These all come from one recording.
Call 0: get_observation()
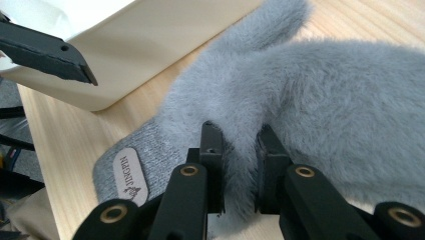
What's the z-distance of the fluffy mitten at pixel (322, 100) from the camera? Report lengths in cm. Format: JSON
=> {"result_cm": 9.0}
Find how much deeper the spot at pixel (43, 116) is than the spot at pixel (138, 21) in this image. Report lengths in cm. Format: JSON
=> {"result_cm": 9.4}
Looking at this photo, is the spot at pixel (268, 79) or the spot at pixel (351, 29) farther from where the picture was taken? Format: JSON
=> {"result": "spot at pixel (351, 29)"}
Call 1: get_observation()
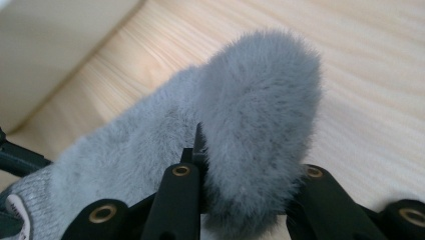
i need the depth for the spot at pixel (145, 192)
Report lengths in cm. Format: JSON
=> {"result_cm": 14.1}
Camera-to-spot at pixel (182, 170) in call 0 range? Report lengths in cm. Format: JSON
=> {"result_cm": 6.9}
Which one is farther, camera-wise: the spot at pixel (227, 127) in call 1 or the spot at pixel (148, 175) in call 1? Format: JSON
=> {"result": "spot at pixel (148, 175) in call 1"}
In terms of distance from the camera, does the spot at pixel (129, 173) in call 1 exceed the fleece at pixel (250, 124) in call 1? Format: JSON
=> {"result": true}
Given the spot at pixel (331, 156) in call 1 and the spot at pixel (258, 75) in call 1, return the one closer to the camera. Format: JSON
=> {"result": "spot at pixel (258, 75) in call 1"}
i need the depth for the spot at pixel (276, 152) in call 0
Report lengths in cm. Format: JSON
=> {"result_cm": 7.4}
